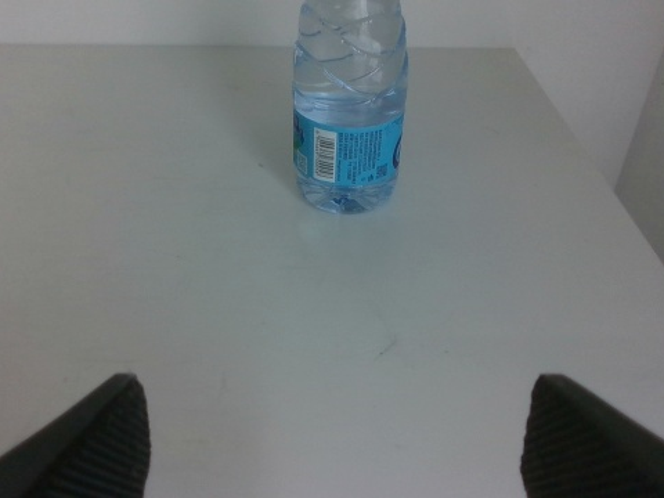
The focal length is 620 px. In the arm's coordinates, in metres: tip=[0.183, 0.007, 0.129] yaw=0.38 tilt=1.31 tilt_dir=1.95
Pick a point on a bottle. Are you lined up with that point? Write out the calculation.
Bottle: pixel (352, 57)
Where the gripper would land if lowered vertically: below the image
Gap right in the image ~ 0.015 m
Gap up in the image ~ 0.240 m
Image right, in the arm's axes = (cos(yaw), sin(yaw)) = (cos(0.38), sin(0.38)) = (0.929, 0.371)
Image up, in the arm's axes = (-sin(yaw), cos(yaw)) = (-0.371, 0.929)
Move = gap right * image right + gap up * image up = 0.015 * (0.929, 0.371) + 0.240 * (-0.371, 0.929) = (-0.075, 0.229) m
Target = tip + move = (0.183, 0.007) + (-0.075, 0.229) = (0.108, 0.236) m
Distance to move = sqrt((-0.075)**2 + 0.229**2) = 0.241 m
Lined up (within 0.02 m)? 0.241 >= 0.02, so no
